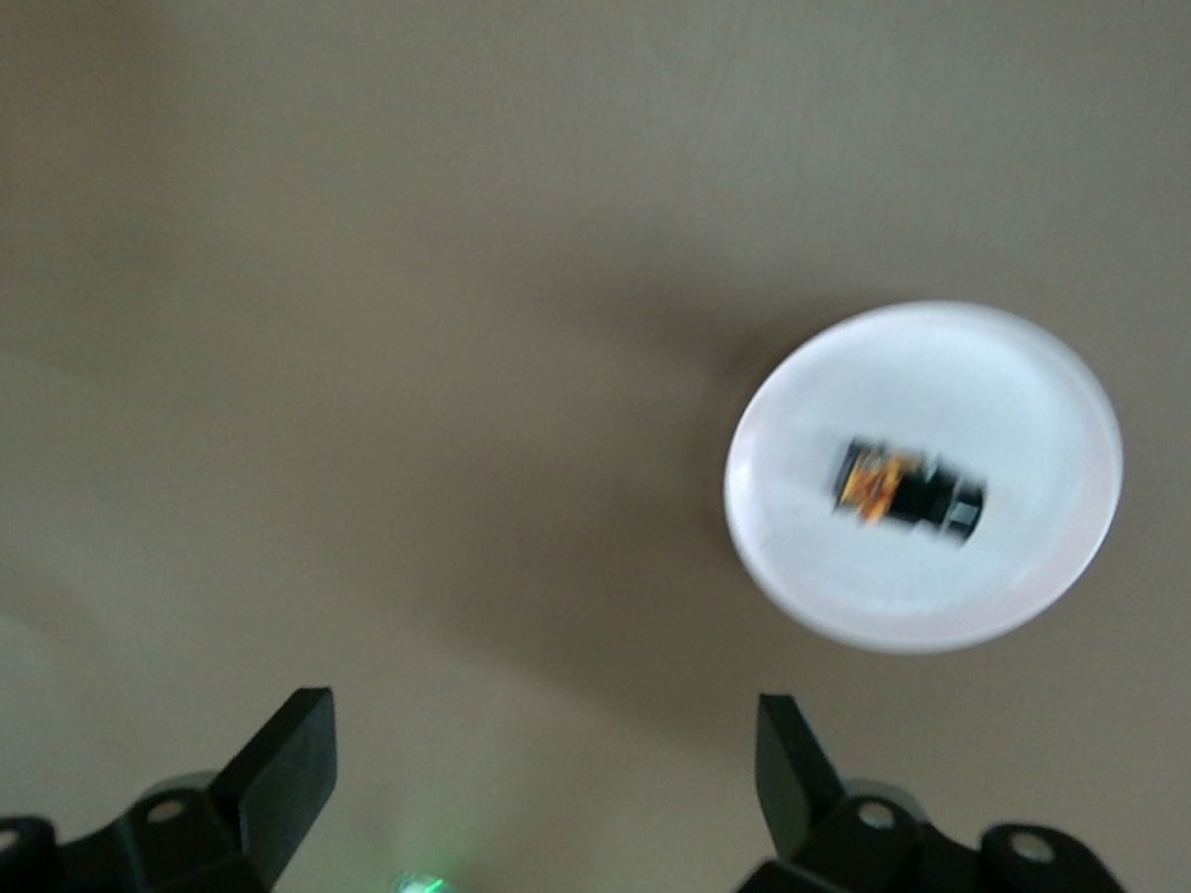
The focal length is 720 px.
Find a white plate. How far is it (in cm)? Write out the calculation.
Position in the image: (961, 382)
Endpoints: (726, 476), (1121, 476)
Size in the image = 1121 - 726 = 395 px
True size ~ 18.5 cm
Distance from the camera = focal length * true size / size in the image = 720 * 18.5 / 395 = 33.7 cm
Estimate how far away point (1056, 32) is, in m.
0.299
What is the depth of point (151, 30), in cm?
39.0
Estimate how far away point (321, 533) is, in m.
0.477
